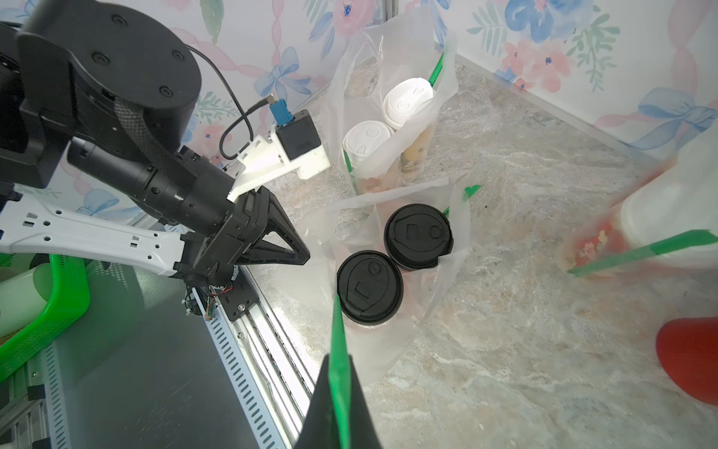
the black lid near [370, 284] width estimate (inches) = 3
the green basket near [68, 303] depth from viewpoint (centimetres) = 55
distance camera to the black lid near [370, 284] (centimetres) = 32
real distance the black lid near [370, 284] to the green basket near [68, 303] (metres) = 0.68
